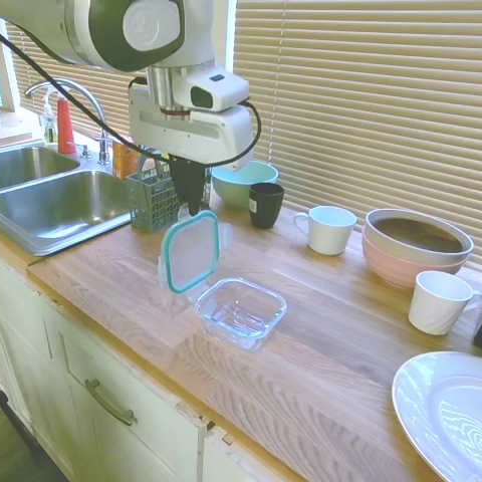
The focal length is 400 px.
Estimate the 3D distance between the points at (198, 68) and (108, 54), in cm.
11.9
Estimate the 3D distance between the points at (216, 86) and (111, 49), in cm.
12.8
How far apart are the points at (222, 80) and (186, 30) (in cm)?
6.8
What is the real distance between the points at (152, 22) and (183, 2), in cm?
4.7
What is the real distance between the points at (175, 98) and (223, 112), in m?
0.06
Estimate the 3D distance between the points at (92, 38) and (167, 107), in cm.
14.6
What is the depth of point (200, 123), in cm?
50.0
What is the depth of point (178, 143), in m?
0.54
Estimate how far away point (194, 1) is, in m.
0.42
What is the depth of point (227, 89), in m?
0.45
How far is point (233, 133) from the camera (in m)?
0.47
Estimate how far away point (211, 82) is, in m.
0.46
